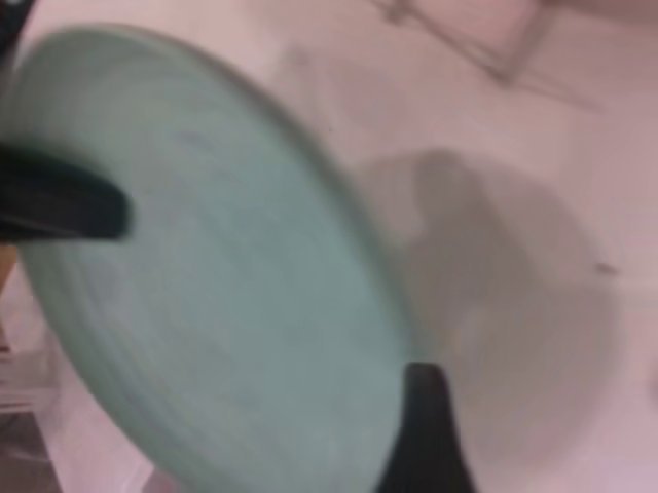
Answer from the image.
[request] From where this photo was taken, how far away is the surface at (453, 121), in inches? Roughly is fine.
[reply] 12 in
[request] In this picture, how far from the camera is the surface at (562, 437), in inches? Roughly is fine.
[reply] 10 in
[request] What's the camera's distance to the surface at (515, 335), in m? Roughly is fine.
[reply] 0.27 m
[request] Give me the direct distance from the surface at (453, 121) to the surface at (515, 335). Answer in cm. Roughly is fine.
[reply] 11 cm
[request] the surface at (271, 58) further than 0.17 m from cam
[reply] yep
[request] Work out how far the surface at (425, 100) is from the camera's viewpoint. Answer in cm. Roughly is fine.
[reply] 32 cm
